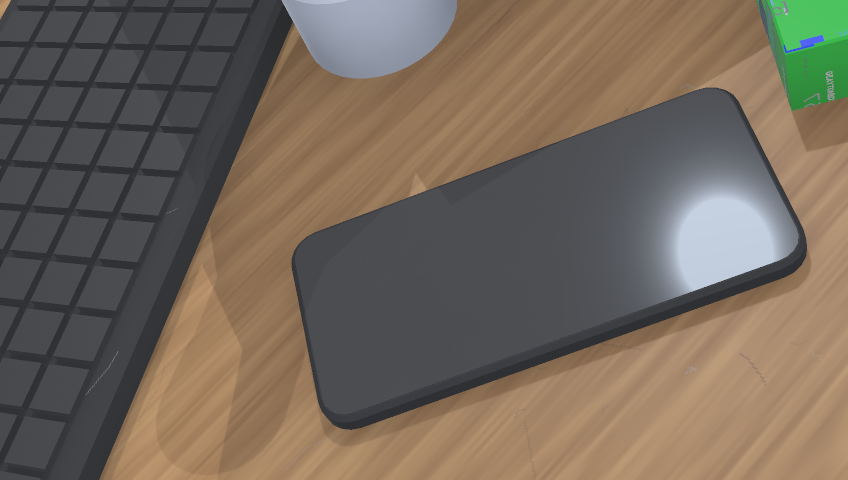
Q1. Straight-line distance, the phone at pixel <542, 257> to pixel <587, 344>? (in inches) Answer in a sentence.
A1. Going straight from the phone at pixel <542, 257> to pixel <587, 344> covers 1.3 inches.

Q2. So how far away from us is the phone at pixel <542, 257> in this picture? (in inches) Answer in a sentence.
A2. The estimated depth of the phone at pixel <542, 257> from the camera is 16.3 inches.

Q3. depth of pixel <660, 177>
(in inches) Answer in a sentence.
A3. The depth of pixel <660, 177> is 16.4 inches.

Q4. depth of pixel <553, 91>
(in inches) Answer in a sentence.
A4. From where the picture was taken, pixel <553, 91> is about 18.1 inches away.

